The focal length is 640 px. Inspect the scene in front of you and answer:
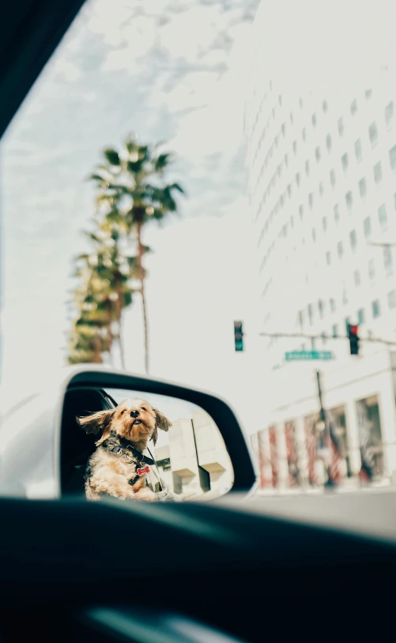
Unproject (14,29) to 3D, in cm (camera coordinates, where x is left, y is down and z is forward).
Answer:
(112, -179, 393)

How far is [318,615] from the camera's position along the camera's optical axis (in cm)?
103

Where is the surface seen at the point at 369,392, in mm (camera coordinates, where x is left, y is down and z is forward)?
(-14171, 5845, 53031)

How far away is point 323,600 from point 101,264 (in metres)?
40.7

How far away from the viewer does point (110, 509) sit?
34.1 inches

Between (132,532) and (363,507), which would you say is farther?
(363,507)

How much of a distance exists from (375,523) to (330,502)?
82mm

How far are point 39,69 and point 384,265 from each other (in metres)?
49.5

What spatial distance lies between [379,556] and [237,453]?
0.92 metres

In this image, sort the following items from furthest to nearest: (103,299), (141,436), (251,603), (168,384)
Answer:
(103,299) → (168,384) → (141,436) → (251,603)

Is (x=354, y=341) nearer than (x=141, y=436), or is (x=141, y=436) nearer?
(x=141, y=436)

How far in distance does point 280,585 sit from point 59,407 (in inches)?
23.9

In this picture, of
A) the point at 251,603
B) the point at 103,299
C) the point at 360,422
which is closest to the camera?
the point at 251,603

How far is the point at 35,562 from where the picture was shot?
2.66 feet

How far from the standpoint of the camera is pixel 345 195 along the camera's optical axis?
60.6 m

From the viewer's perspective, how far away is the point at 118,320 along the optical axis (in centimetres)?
4550

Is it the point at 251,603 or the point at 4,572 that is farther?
the point at 251,603

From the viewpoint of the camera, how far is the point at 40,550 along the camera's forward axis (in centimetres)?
81

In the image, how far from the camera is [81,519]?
0.84 m

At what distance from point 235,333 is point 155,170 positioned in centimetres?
1157

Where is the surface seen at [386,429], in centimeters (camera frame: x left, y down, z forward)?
(-1508, 865, 5147)

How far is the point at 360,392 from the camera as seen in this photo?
5434 centimetres

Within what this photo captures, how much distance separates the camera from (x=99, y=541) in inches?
33.1
